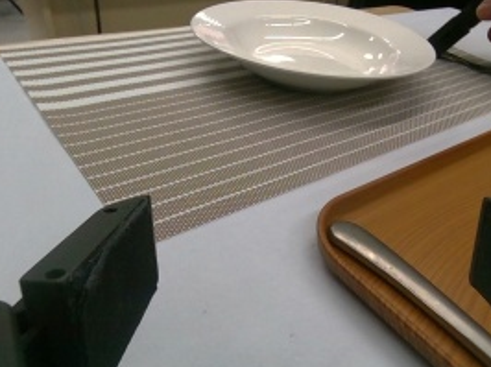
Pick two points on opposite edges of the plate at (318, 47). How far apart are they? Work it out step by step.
Physical span ≈ 19.6 cm
Edge pixels: (195, 31), (433, 61)
Apparent span = √((433 - 195)² + (61 - 31)²) = 240 px
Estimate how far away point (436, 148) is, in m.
0.285
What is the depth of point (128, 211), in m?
0.087
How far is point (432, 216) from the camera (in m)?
0.216
